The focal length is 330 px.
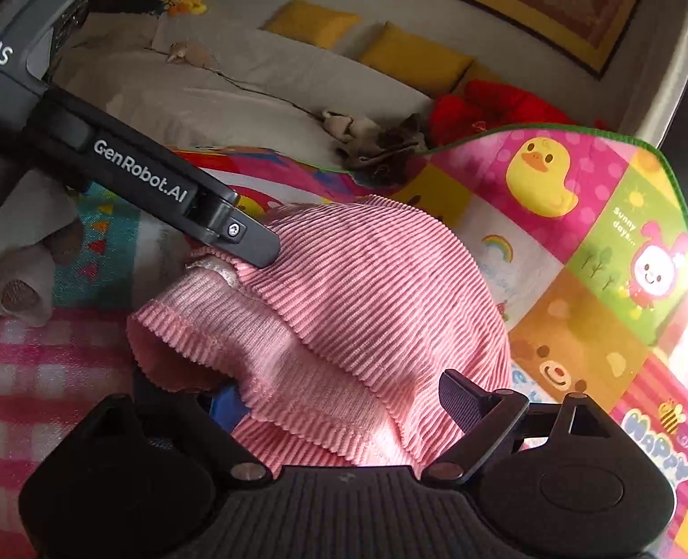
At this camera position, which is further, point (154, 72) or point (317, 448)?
point (154, 72)

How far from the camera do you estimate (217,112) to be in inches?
29.95

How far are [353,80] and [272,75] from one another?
1.231 ft

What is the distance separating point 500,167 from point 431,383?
44.0 centimetres

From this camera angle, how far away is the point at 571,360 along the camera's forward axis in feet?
1.23

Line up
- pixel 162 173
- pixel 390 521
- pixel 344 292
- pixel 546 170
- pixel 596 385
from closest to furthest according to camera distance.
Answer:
pixel 390 521
pixel 162 173
pixel 344 292
pixel 596 385
pixel 546 170

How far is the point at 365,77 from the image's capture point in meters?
1.10

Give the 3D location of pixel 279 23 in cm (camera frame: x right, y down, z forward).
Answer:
(-31.6, -126.3, 126.3)

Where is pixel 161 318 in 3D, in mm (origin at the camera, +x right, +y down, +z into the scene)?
(-72, 14, 117)

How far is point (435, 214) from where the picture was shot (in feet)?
1.95

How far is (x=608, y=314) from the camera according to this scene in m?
0.36

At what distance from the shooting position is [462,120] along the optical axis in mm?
906

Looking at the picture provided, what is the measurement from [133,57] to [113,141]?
5.042 feet

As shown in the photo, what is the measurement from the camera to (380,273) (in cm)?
17.1

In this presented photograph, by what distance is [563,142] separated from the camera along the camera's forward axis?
1.289 feet

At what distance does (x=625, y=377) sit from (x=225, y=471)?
1.630 feet

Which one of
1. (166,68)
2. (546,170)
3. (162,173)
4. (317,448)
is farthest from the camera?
(166,68)

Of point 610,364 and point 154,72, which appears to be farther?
point 154,72

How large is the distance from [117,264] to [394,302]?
6.53 inches

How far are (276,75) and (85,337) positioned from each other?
1.42 metres

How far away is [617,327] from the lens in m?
0.35

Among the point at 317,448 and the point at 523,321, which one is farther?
the point at 523,321

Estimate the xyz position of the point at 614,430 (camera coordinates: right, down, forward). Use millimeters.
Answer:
(71, 39, 59)
